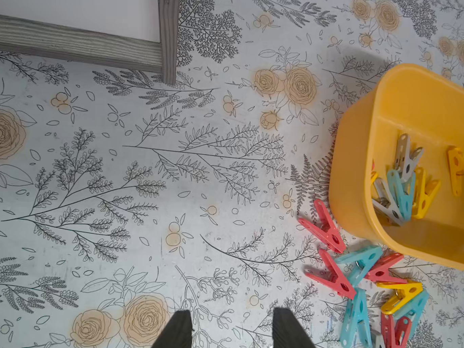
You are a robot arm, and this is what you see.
Q: To back off from the teal clothespin located at (355, 321), should the gripper head right or left in the camera's view?
[A] right [B] left
A: [B]
Q: If tape were laid horizontally from the left edge of the picture, which would it reach only using more tape, the yellow clothespin located at (461, 166) or the red clothespin located at (328, 234)?
[A] the red clothespin [B] the yellow clothespin
A: [B]
Q: Between saying the teal clothespin located at (355, 321) is on the photo's right and saying it is on the photo's left, which is the mistake, the second or the first?
[A] the second [B] the first
A: [A]
Q: After a horizontal flip of the picture, which one should I tell a viewer is the rightmost, the yellow clothespin located at (461, 166) or the red clothespin located at (328, 234)?
[A] the red clothespin [B] the yellow clothespin
A: [A]
Q: If a level laser beam moves upward across the image from its bottom, which of the red clothespin located at (328, 234) or the teal clothespin located at (355, 321) does it cross first?
[A] the teal clothespin [B] the red clothespin
A: [A]
